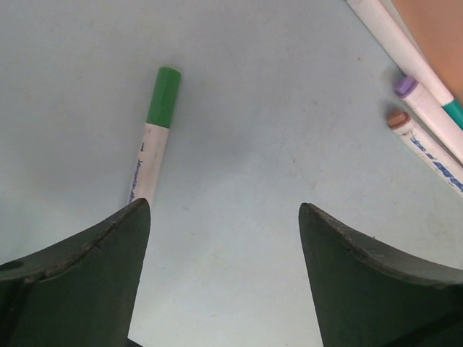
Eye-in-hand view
If pixel rows were numbered from the bottom of the photo upward, which of the teal-banded marker at 150,155 or the green cap at 169,76 would sit on a higher-numbered row?
The green cap
Turn the image a quarter turn counterclockwise. Which of the green cap at 169,76 or the teal-banded marker at 150,155 would then be further right?
The teal-banded marker
